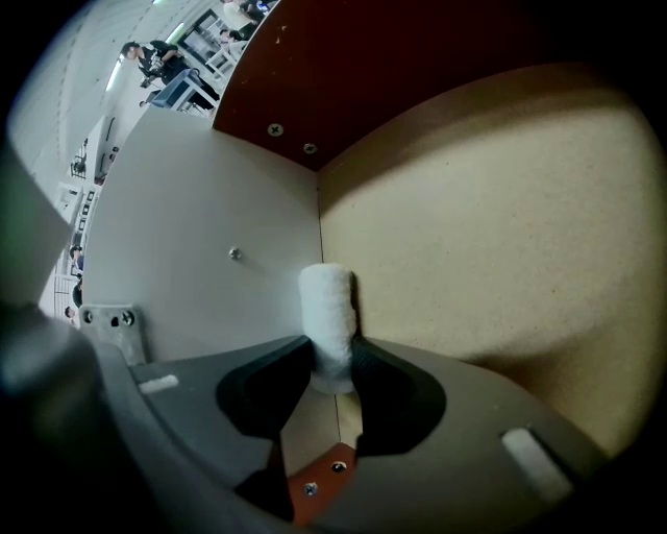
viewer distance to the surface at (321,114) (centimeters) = 9.9
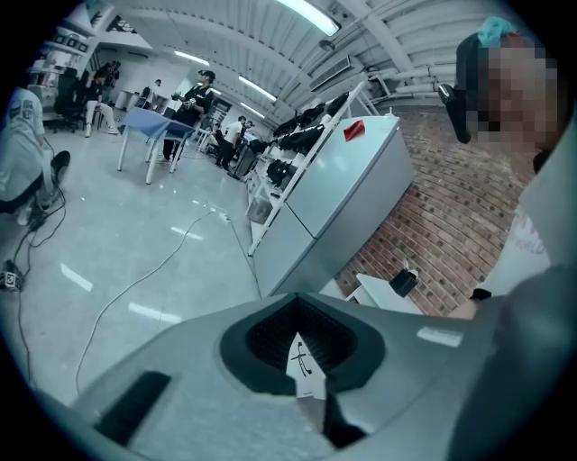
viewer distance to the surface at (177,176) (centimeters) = 172.7
